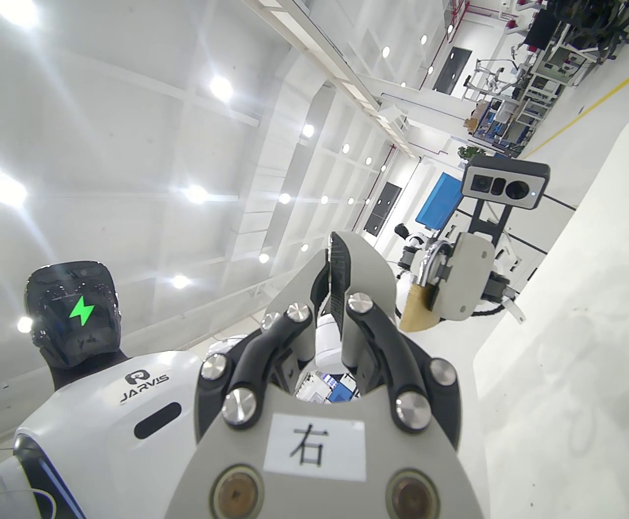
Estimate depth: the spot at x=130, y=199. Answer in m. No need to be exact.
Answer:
Looks like 2.79 meters.
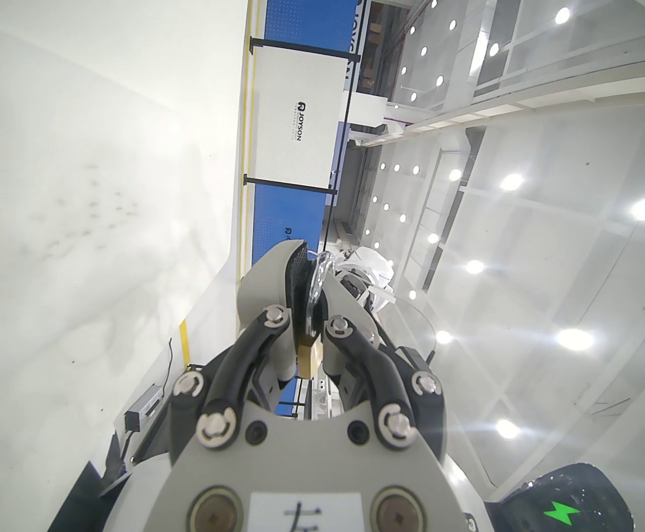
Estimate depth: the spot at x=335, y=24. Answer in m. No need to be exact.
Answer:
Looks like 2.23 meters.
